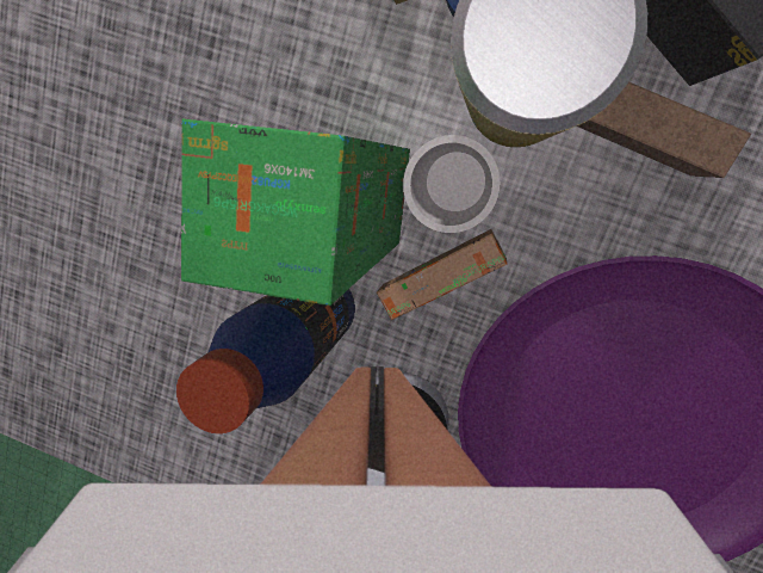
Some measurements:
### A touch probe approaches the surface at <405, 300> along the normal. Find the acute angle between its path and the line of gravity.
0°.

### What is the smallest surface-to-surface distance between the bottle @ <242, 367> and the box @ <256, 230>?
0.023 m.

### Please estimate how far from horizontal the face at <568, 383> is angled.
0°.

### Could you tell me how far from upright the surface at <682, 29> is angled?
0°.

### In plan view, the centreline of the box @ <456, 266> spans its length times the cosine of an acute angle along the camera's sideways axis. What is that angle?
29°.

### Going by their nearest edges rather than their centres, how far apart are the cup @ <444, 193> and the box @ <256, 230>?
0.005 m.

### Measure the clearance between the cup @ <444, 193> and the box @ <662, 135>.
0.044 m.

